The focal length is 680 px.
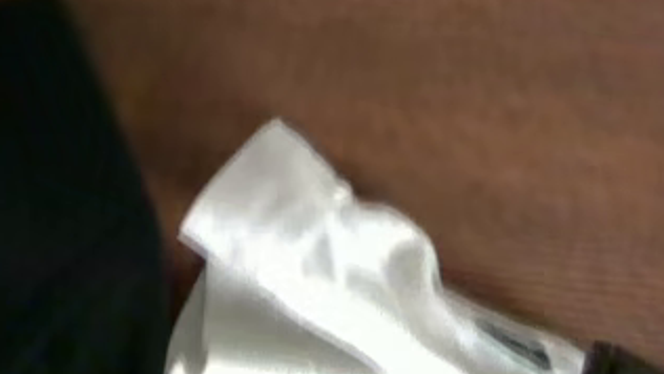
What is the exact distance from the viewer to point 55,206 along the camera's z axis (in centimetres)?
15.5

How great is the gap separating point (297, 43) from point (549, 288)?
3.56 inches

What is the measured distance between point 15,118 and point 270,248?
0.068 m

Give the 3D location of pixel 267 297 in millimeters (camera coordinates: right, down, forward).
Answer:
(-16, 26, 164)

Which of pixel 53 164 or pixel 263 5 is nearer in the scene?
pixel 53 164

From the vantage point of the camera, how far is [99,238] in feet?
0.514

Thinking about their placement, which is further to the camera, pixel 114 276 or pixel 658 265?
pixel 658 265

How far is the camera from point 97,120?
6.32 inches

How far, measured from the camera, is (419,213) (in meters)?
0.178

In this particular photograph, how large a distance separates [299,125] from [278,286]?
4.2 centimetres

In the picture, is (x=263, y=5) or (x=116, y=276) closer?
(x=116, y=276)

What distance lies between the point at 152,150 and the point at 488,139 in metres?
0.087

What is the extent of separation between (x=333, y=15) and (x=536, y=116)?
60 mm

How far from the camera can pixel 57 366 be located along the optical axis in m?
0.152

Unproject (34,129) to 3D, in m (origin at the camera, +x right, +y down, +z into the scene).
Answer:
(-0.071, -0.014, 0.156)

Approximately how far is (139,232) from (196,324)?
0.026 meters

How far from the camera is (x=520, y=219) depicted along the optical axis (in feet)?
0.592

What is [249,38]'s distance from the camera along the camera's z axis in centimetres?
17.7

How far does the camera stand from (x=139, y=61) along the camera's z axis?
174 mm

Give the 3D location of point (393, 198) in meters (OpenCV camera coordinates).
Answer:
(0.015, 0.003, 0.178)

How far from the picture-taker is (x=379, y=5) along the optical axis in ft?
0.593
